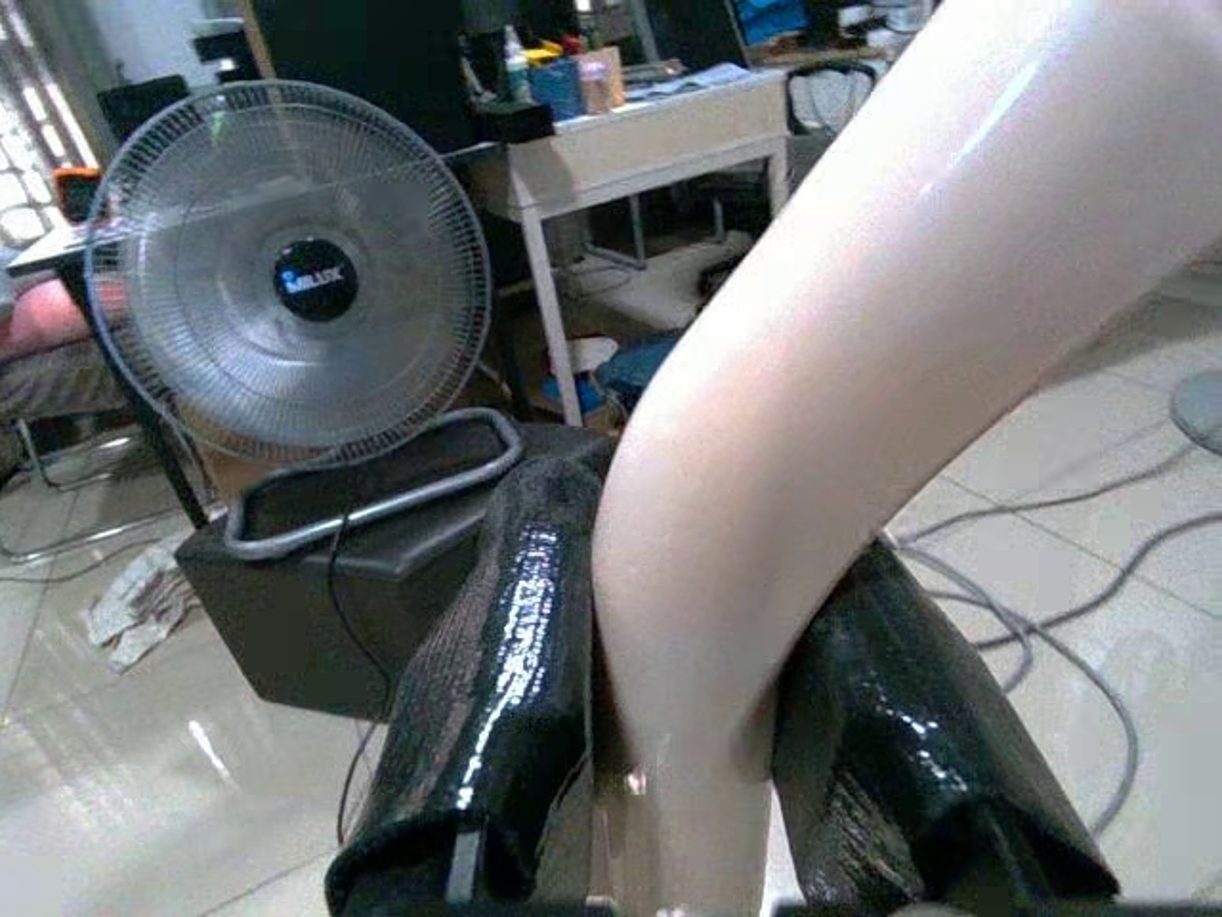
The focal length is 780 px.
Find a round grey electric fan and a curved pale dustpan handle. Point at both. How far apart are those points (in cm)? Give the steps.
Round grey electric fan: at (287, 256), depth ≈ 86.2 cm
Curved pale dustpan handle: at (249, 549), depth ≈ 93.9 cm
Offset across the image ≈ 34.4 cm
Depth offset = 93.9 - 86.2 = 7.7 cm
Distance = sqrt(offset across the image^2 + depth offset^2) = sqrt(34.4^2 + 7.7^2) = 35.3 cm
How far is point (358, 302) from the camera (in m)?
0.908
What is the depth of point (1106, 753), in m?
0.881
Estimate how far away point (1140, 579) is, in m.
1.079
